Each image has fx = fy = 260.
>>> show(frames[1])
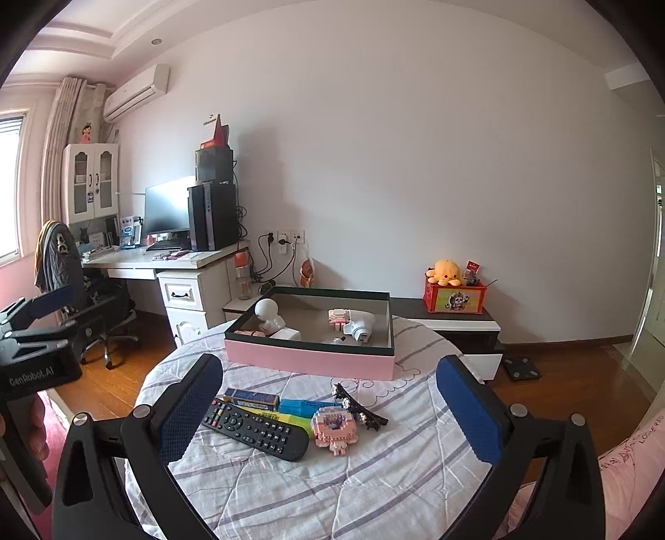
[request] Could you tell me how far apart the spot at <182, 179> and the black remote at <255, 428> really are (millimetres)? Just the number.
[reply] 1658
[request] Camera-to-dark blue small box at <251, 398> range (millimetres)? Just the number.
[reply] 320
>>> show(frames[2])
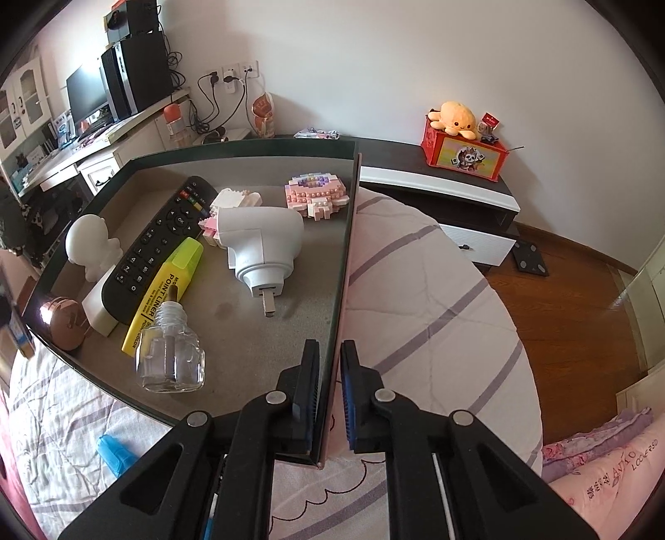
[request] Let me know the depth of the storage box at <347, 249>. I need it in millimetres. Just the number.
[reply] 131
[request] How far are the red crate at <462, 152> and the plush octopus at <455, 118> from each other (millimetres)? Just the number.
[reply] 139
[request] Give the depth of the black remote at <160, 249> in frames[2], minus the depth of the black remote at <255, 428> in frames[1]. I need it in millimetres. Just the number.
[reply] -90
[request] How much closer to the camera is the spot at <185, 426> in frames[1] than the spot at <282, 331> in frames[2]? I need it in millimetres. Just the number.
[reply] 88
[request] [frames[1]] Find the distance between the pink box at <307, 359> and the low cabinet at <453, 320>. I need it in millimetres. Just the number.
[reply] 1067
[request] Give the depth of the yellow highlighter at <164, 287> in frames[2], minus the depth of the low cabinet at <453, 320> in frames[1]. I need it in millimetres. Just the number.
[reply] -1048
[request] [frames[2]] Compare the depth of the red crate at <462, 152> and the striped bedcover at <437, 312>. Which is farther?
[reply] red crate
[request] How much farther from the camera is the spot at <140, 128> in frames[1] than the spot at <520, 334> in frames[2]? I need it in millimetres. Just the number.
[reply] 588
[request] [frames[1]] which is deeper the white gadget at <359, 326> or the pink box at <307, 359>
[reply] white gadget
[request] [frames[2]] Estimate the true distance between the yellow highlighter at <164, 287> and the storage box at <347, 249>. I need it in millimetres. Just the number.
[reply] 131
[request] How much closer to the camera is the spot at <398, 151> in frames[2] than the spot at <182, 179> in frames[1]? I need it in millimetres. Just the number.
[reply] 445
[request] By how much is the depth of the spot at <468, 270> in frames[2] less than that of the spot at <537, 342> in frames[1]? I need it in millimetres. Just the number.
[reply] 1244
